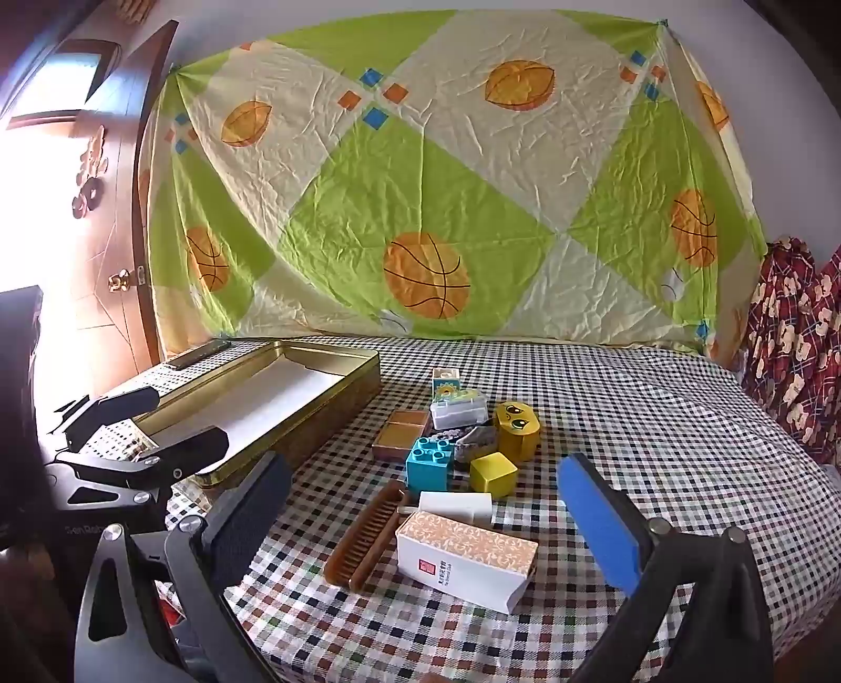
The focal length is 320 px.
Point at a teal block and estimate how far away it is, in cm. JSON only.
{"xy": [427, 461], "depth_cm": 23.3}
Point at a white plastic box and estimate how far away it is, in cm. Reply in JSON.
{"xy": [465, 409], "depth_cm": 29.5}
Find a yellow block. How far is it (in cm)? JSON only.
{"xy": [492, 473], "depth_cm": 23.6}
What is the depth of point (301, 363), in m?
0.489
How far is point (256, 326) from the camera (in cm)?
65.7
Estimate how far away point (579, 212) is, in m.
0.475
